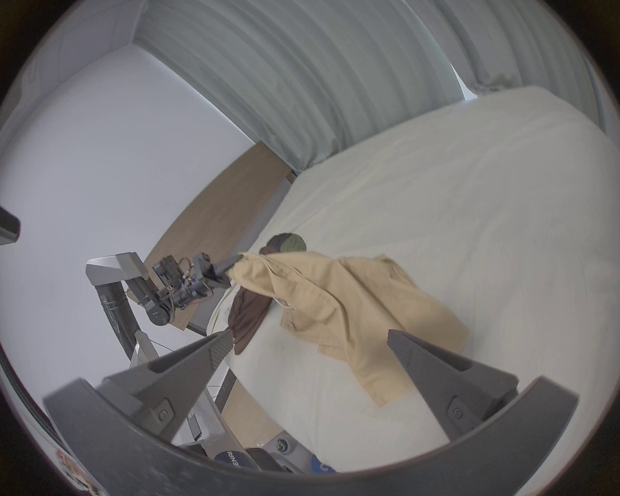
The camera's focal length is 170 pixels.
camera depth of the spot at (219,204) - 39.6 in
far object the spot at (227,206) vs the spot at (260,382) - the spot at (227,206)
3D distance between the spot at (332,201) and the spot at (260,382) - 27.8 in
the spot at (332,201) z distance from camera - 28.2 in
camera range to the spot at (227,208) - 40.9 in
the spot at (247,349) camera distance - 19.3 in
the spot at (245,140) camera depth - 50.0 in
